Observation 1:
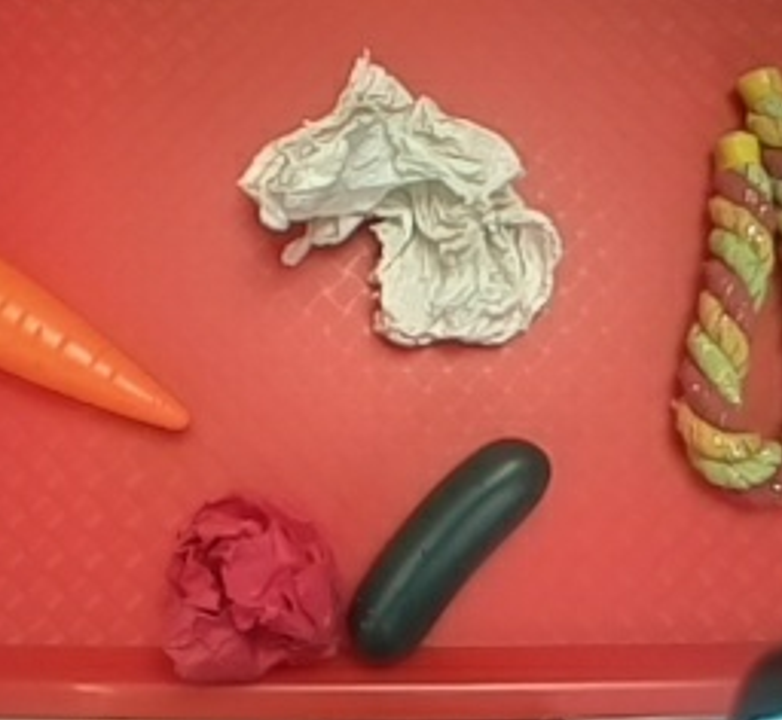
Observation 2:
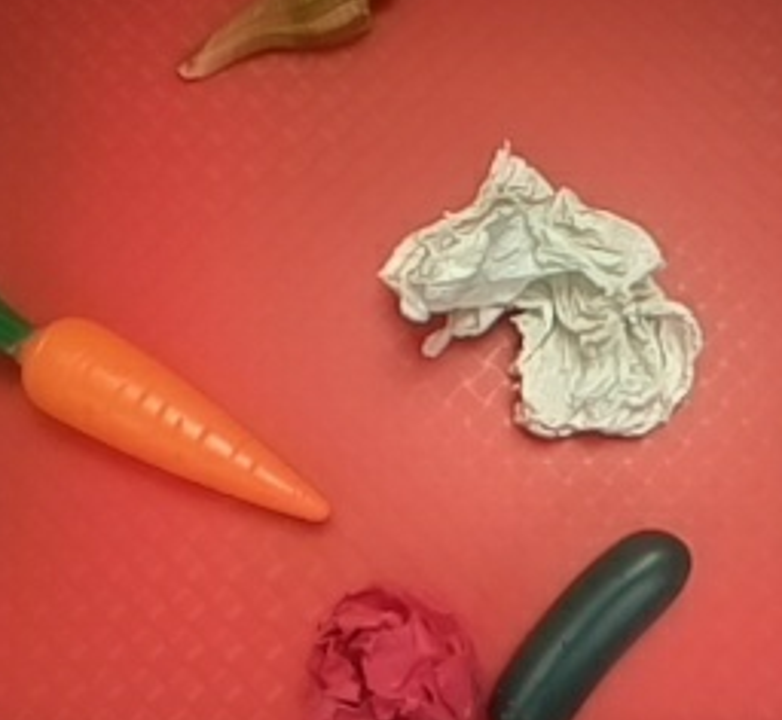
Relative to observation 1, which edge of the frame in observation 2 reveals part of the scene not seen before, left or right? left
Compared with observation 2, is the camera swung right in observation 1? yes
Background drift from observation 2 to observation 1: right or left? left
